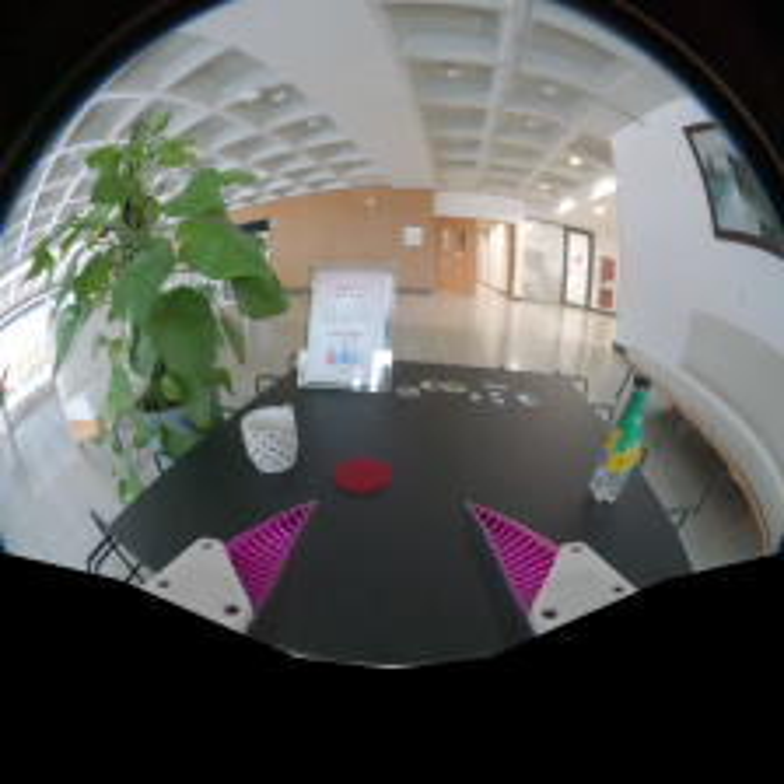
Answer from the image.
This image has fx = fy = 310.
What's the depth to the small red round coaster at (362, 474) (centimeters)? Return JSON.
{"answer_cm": 47.0}

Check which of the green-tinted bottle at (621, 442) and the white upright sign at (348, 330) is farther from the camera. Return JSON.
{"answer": "white upright sign"}

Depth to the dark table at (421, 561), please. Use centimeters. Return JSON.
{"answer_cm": 31.7}

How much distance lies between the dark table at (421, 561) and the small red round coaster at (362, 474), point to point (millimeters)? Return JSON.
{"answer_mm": 186}

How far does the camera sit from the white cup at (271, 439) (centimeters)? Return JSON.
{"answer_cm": 43.2}

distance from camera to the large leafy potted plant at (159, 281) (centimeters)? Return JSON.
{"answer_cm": 38.8}

